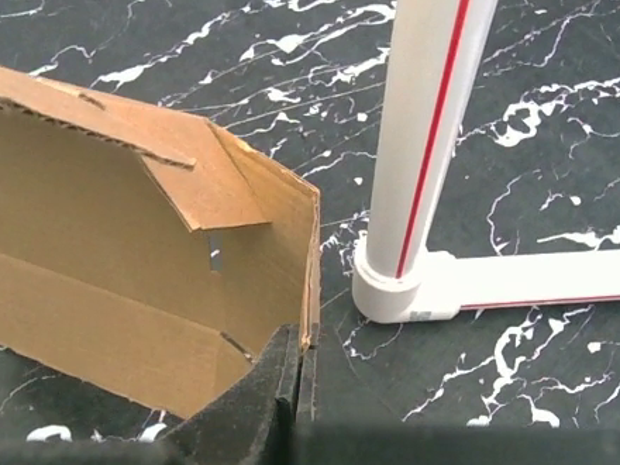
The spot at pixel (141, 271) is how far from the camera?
0.211 m.
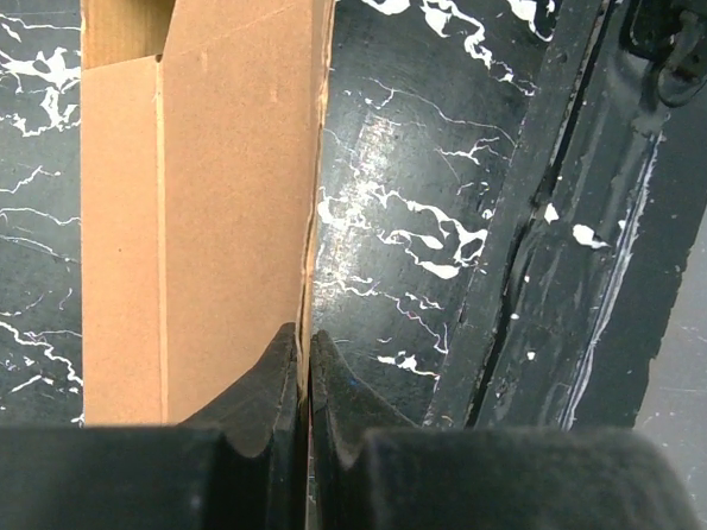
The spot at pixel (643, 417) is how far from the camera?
0.382 m.
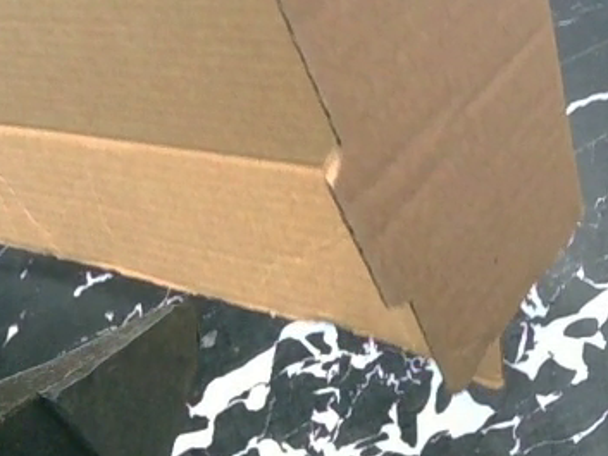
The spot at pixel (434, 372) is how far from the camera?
0.211 m.
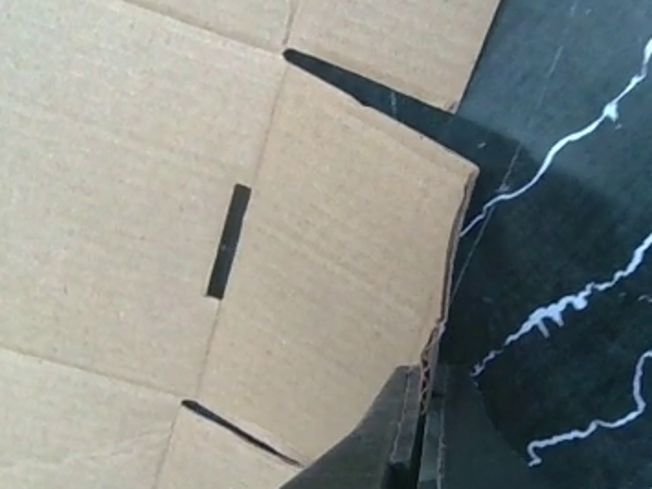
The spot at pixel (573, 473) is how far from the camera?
0.169 m.
